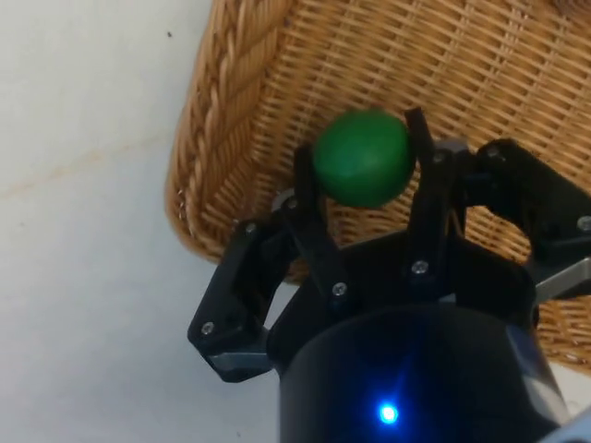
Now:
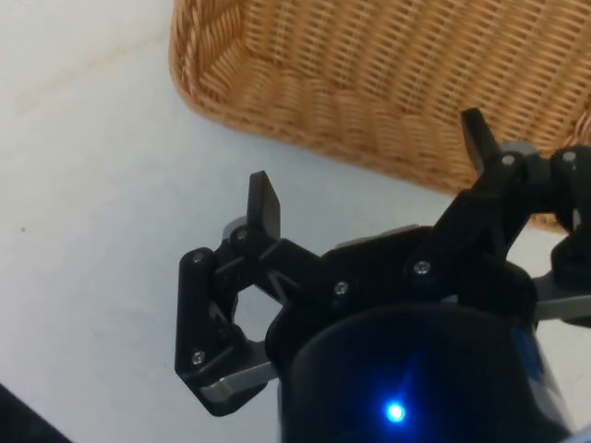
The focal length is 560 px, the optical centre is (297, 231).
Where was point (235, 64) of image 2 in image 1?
[241, 184]
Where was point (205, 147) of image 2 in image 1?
[193, 262]
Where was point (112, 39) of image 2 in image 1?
[81, 142]
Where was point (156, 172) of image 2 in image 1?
[130, 288]
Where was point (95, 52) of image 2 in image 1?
[59, 156]
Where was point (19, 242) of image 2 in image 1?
out of view
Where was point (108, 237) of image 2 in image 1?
[66, 359]
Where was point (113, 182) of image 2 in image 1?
[75, 299]
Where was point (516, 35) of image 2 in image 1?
[576, 158]
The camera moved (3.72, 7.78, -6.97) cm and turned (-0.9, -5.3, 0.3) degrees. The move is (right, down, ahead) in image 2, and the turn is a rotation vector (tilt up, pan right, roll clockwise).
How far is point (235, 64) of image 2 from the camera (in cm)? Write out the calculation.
Match in image 1: (241, 184)
Lens distortion: small
With the camera's turn undone = (241, 184) rotated by (0.9, 5.3, -0.3) degrees = (293, 176)
Parallax in y = 176 - 64 = 112 px
Pixels from centre = 176 - 231 = -55 px
Depth = (focal length × move down - pixels from centre × move ahead) / parallax = (560 × 7.78 - (-55) × (-6.97)) / 112 = (4356.8 - 383.35) / 112 = 3973.45 / 112 = 35.5 cm
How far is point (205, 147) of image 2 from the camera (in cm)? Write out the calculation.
Match in image 1: (193, 262)
Lens distortion: small
With the camera's turn undone = (193, 262) rotated by (0.9, 5.3, -0.3) degrees = (246, 253)
Parallax in y = 253 - 147 = 106 px
Pixels from centre = 253 - 231 = 22 px
Depth = (focal length × move down - pixels from centre × move ahead) / parallax = (560 × 7.78 - 22 × (-6.97)) / 106 = (4356.8 - (-153.34)) / 106 = 4510.14 / 106 = 42.5 cm
